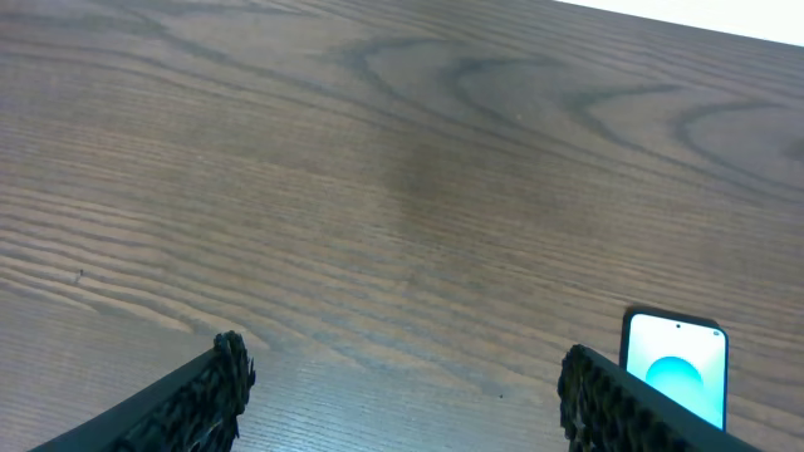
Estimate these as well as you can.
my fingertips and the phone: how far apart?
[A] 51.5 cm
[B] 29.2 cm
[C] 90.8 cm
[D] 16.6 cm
[B] 29.2 cm
